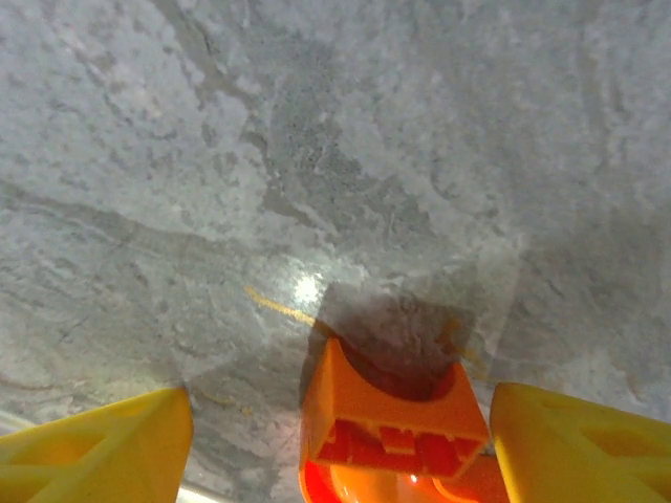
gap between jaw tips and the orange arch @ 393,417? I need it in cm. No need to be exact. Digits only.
2
